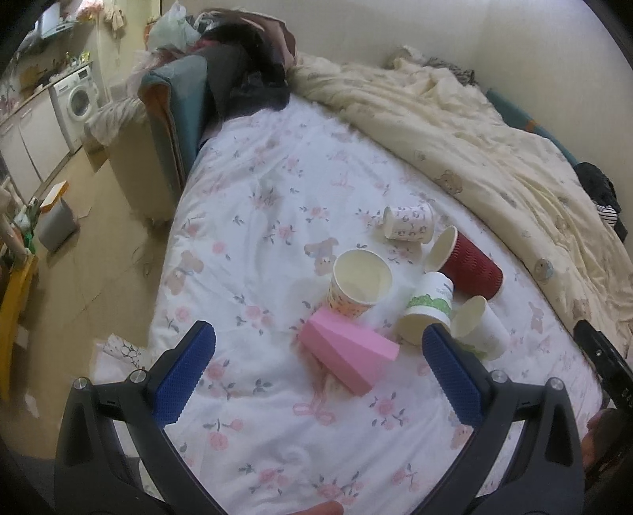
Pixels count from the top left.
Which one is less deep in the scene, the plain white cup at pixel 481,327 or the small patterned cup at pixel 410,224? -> The plain white cup
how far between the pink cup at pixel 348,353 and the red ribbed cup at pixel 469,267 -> Approx. 8.5 inches
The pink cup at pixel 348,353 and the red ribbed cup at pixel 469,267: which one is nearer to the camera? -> The pink cup
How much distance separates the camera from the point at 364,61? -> Approx. 42.7 inches
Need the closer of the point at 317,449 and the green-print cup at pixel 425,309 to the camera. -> The point at 317,449
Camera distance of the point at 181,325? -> Approx. 9.3 inches
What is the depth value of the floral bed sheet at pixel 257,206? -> Approx. 14.7 inches
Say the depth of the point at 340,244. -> Approx. 14.2 inches
